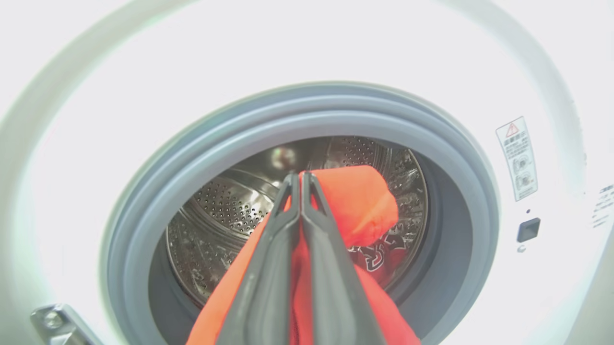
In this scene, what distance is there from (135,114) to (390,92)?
6.04 inches

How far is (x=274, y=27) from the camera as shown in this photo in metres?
0.13

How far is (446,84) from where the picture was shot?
0.500 feet

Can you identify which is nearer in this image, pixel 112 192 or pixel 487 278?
pixel 112 192

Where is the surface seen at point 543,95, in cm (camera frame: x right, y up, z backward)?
(17.2, 5.2, -16.3)

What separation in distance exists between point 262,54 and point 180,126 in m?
0.07

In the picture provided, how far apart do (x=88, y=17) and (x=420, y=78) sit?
0.18m

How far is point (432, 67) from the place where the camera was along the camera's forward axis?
0.15 m

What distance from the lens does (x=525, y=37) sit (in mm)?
142

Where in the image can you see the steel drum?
(225, 206)

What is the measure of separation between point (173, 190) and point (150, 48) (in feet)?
0.27

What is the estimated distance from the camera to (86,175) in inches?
5.68

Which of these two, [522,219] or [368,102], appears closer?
[368,102]

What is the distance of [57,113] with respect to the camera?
12.2 cm

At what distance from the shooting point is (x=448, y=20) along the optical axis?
0.445 ft

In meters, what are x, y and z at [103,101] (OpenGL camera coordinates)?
(-0.112, 0.037, -0.128)

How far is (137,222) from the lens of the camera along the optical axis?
0.515 ft

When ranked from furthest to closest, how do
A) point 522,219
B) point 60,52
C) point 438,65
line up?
point 522,219 > point 438,65 > point 60,52
